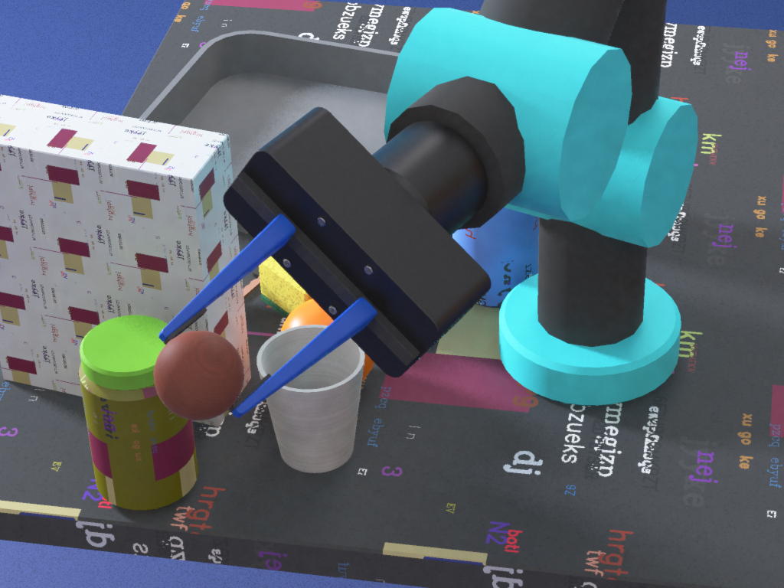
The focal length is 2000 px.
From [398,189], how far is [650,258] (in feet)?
1.840

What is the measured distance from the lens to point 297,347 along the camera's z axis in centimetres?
137.0

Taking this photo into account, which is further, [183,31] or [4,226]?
[183,31]

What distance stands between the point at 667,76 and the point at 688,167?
16.40 inches

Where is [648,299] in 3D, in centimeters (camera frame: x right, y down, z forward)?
(18.7, 0.4, 145.4)

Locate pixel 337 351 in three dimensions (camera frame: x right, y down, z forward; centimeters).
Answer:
(-3.8, 3.9, 136.8)

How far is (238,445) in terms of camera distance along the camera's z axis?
4.564ft

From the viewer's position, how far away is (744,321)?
148.7 cm

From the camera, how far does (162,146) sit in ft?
4.311

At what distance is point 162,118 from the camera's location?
1691 mm

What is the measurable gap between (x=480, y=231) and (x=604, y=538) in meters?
0.269

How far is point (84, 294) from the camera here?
137.6 cm

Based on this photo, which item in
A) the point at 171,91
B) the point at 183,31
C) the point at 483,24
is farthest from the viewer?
the point at 183,31

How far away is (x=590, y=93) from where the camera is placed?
1092 millimetres

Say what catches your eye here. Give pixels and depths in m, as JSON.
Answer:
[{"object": "box", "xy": [107, 233], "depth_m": 1.335}, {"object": "jar", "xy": [133, 417], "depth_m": 1.284}]

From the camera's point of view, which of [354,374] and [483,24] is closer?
[483,24]

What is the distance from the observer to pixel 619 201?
1.309 m

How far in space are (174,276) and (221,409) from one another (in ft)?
1.338
